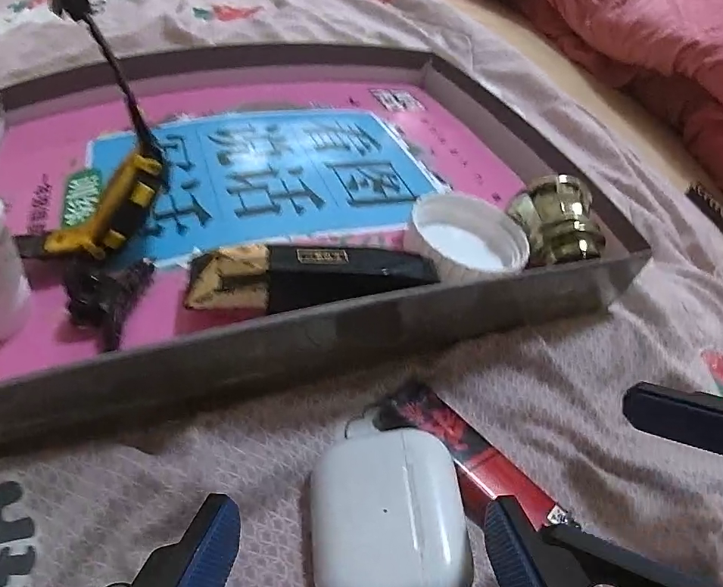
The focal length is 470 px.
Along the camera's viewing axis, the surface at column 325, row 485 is 12.0 centimetres out.
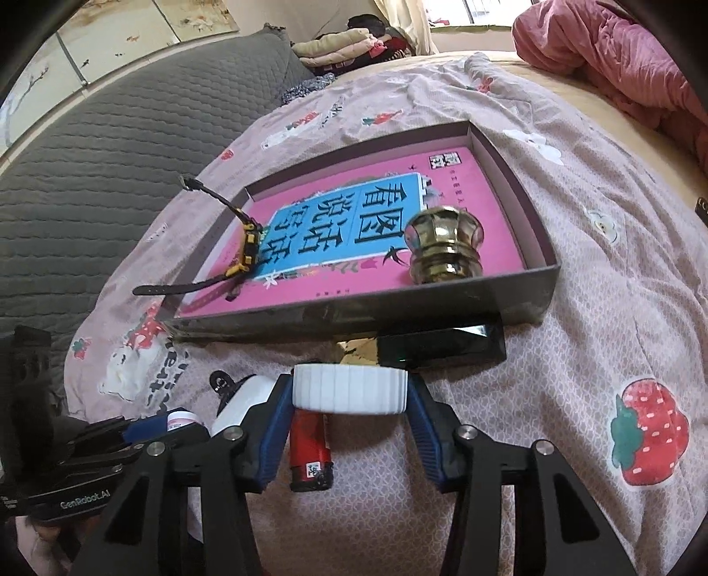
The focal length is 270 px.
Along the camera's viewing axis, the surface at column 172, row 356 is 22.0 centimetres out.
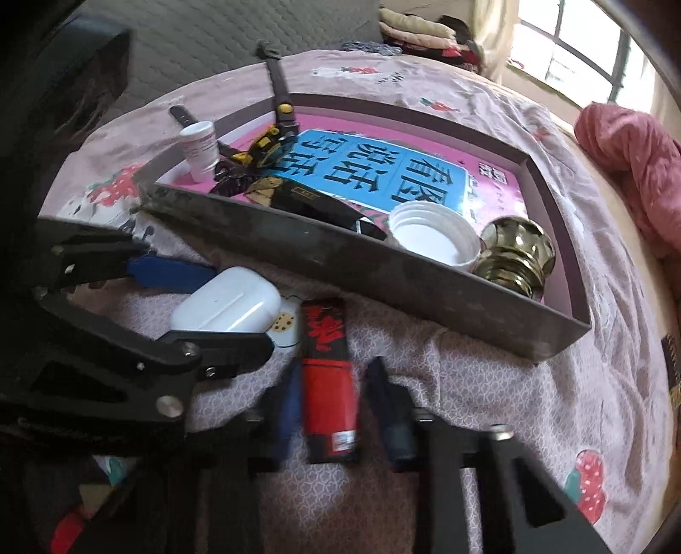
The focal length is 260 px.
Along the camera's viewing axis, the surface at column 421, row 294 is 11.0 centimetres out.
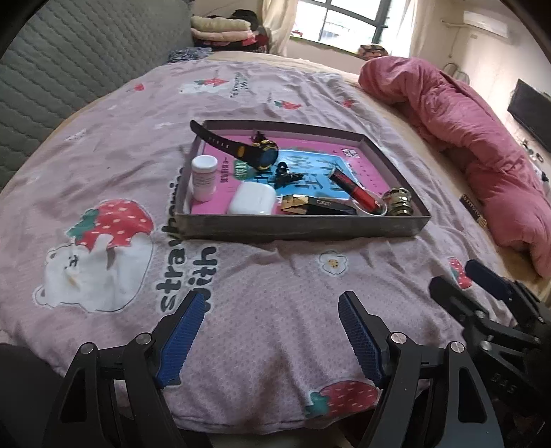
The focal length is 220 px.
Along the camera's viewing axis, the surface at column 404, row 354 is 5.9 centimetres out.
